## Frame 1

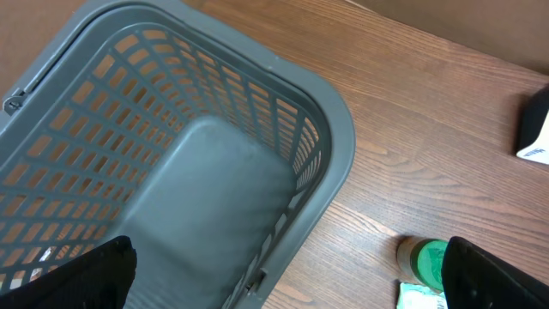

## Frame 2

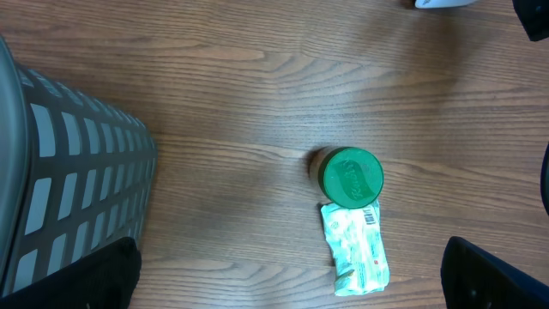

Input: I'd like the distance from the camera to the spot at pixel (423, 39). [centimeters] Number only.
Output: 37.6
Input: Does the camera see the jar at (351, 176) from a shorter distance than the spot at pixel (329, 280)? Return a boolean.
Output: True
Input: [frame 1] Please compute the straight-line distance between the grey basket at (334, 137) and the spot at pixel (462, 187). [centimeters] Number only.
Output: 37.5
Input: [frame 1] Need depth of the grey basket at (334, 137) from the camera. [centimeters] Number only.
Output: 22.4
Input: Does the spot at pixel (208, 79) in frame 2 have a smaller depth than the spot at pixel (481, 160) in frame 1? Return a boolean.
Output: True
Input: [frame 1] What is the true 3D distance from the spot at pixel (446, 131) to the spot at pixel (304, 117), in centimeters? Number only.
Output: 36.0
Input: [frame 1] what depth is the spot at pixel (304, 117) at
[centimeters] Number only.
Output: 26.9
